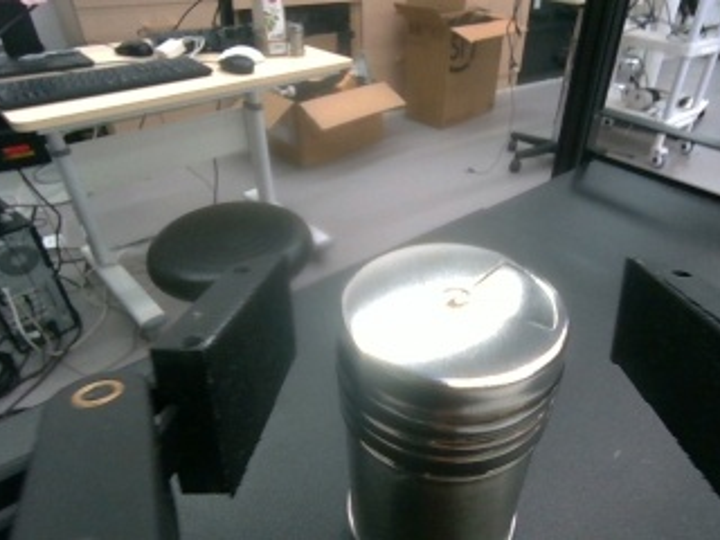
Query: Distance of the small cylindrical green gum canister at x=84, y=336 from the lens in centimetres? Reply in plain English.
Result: I can't see the small cylindrical green gum canister here.
Query: Where along the depth axis is point x=642, y=255, counting from the camera in centimetres? Reply in plain English.
Result: 23.5 centimeters or so.
